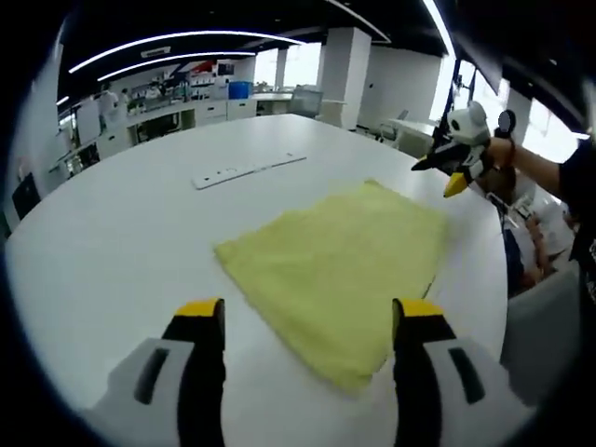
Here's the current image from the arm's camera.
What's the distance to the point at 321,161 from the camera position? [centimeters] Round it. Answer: 51 centimeters
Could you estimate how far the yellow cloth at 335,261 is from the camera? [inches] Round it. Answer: 10 inches
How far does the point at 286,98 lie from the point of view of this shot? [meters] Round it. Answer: 2.47 meters
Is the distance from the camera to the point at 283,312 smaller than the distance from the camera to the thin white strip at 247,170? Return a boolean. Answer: true
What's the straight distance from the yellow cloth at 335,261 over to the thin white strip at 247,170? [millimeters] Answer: 294 millimeters
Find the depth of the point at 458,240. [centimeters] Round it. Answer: 31 centimeters
